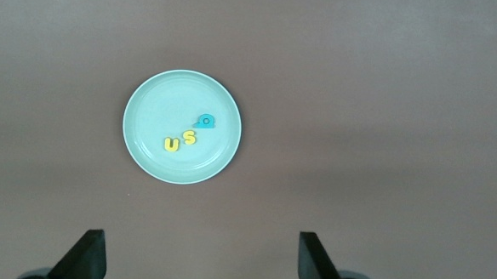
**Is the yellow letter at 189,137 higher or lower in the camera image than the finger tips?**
higher

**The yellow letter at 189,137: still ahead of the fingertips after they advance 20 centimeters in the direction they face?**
yep

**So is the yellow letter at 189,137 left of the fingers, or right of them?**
left

